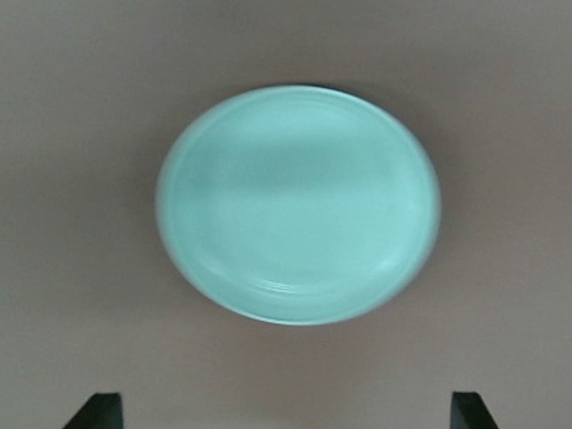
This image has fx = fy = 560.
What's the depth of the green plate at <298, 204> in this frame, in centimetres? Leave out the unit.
42.9

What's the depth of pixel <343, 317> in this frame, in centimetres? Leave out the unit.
45.2

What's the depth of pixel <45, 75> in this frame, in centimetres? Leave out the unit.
39.0

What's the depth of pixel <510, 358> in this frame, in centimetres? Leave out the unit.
50.6

